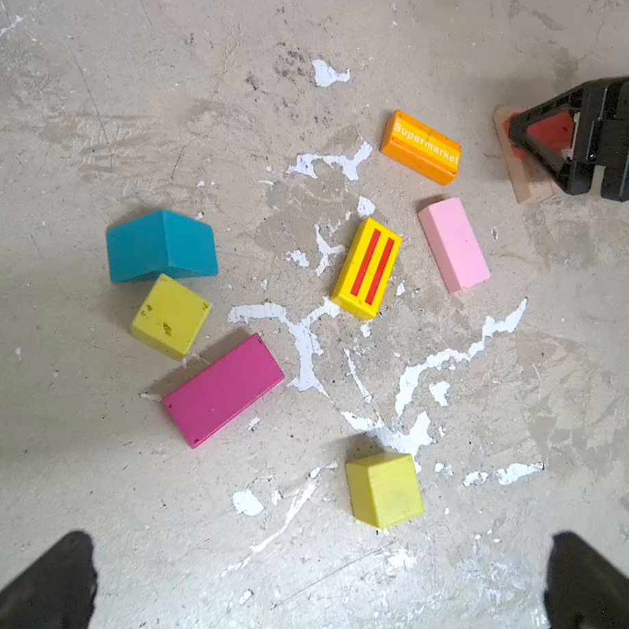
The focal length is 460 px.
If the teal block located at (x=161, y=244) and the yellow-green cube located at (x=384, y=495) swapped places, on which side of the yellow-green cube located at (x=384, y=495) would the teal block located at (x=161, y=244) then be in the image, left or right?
right
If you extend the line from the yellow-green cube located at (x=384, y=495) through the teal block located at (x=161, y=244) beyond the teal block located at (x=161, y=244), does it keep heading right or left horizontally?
left
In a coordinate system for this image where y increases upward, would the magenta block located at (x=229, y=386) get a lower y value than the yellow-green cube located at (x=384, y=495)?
no
